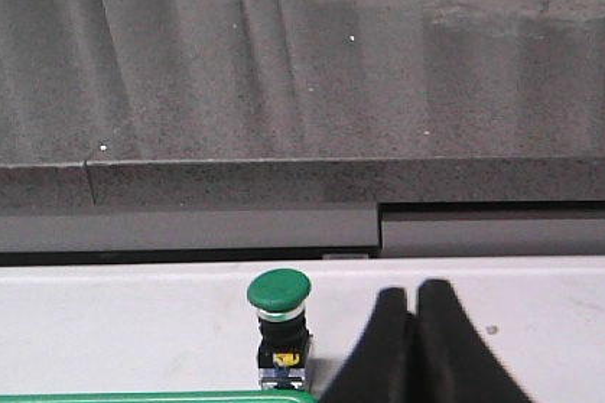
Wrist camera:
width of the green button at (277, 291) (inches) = 1.5
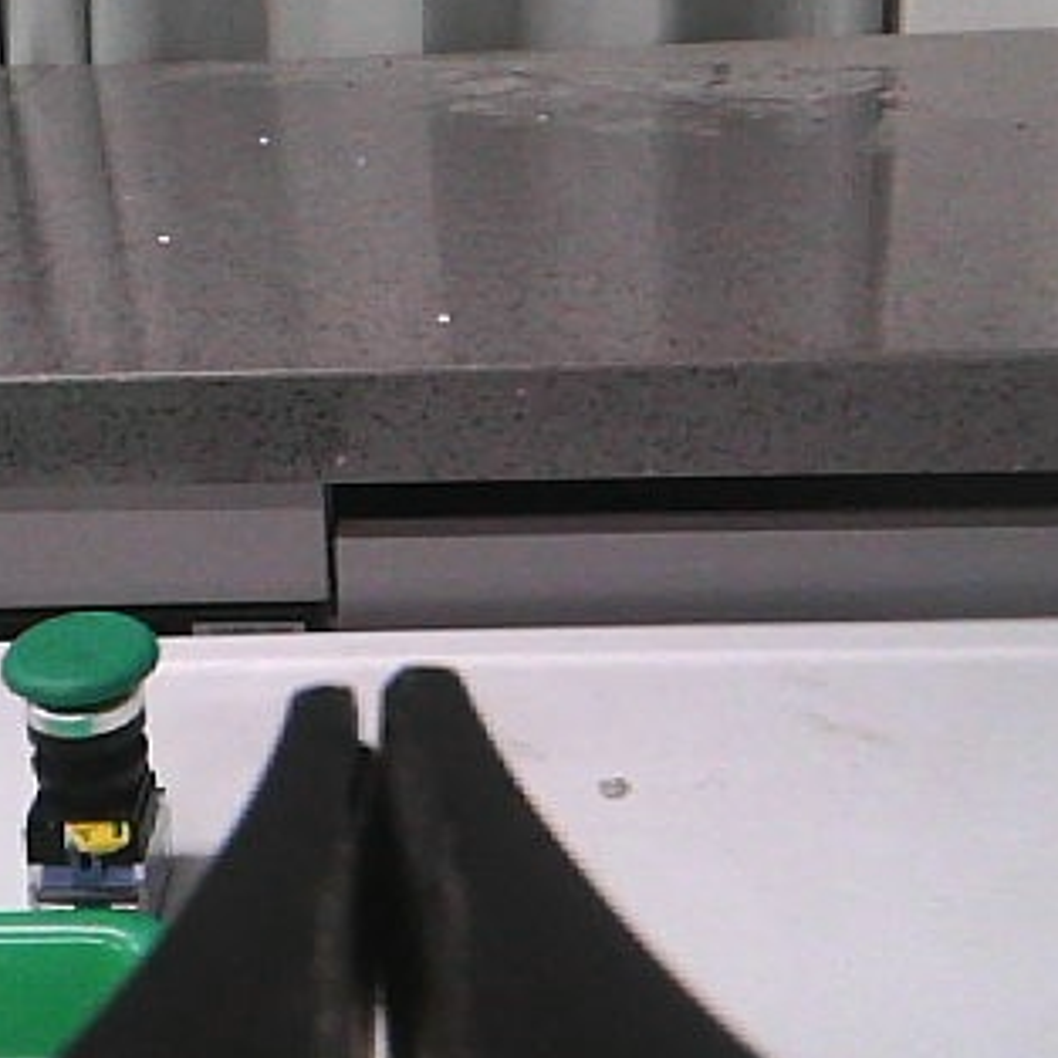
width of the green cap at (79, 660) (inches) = 1.5
